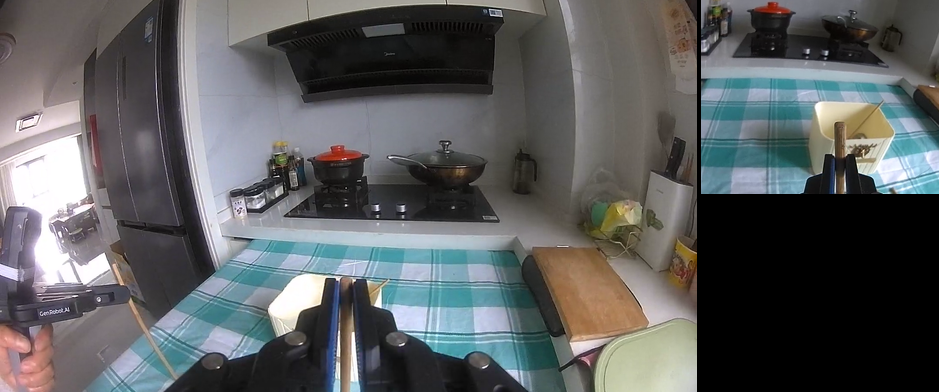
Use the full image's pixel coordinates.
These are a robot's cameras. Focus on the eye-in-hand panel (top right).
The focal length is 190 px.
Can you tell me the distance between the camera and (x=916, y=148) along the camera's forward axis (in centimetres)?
53.0

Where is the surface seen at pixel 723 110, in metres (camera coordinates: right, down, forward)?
(-0.306, 0.037, 0.554)

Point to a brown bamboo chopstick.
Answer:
[840,153]

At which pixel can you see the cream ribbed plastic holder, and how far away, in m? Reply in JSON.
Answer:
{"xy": [867, 144], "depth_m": 0.362}

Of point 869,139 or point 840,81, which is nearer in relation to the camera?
point 869,139

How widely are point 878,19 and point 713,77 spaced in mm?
1149

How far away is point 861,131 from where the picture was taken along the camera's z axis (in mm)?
483

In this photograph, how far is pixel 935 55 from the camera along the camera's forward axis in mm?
948

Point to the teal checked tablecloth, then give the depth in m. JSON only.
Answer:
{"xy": [740, 141], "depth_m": 0.463}

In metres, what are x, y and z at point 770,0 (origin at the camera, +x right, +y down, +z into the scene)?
(-0.324, -0.618, 1.093)

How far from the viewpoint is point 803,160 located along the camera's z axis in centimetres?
44.5

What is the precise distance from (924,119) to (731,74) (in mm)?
791

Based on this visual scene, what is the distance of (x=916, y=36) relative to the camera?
3.503 feet

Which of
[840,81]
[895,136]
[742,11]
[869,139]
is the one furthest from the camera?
[742,11]

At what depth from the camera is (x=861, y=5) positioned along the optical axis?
1216 mm

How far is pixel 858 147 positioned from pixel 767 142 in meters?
0.244

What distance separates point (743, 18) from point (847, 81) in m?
0.817

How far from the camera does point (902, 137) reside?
1.867 ft

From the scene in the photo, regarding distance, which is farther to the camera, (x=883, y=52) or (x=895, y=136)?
(x=883, y=52)

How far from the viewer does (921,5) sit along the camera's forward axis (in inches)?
39.36
